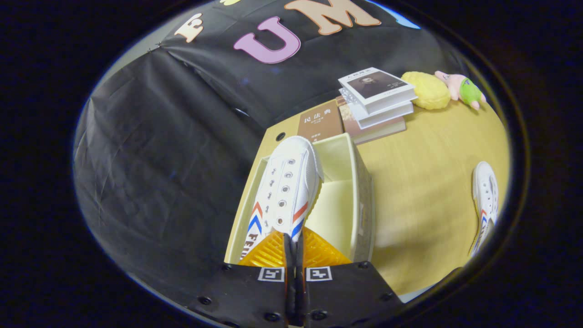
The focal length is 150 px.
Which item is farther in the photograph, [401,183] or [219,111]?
[219,111]

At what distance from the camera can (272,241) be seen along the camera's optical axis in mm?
109

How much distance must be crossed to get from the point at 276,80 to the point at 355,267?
0.88m

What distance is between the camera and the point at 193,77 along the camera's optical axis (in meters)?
0.57

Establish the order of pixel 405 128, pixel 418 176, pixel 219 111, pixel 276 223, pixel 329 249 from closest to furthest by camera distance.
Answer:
pixel 329 249
pixel 276 223
pixel 418 176
pixel 405 128
pixel 219 111

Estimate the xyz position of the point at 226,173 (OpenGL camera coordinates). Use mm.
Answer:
(-374, -24, -760)

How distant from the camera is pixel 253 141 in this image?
0.88m

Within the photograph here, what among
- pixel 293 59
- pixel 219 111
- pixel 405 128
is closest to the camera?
pixel 405 128

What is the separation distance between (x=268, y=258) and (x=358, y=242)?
3.78 inches

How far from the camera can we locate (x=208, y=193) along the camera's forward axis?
2.190ft

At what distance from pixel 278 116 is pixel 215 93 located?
1.458 ft

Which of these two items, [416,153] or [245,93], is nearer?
[416,153]

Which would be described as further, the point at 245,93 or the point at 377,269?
the point at 245,93

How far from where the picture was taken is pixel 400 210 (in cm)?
23.8

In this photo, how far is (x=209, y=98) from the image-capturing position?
673mm

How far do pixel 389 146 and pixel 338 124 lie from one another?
0.17m

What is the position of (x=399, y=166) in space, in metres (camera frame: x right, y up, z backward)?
(0.242, 0.008, -0.286)

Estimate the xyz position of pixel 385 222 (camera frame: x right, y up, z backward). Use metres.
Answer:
(0.183, -0.122, -0.245)

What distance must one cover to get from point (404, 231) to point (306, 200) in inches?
9.35

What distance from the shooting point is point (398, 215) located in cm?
23.4

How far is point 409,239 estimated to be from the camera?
0.623 ft

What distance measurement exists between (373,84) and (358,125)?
0.16m

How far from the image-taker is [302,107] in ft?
2.63
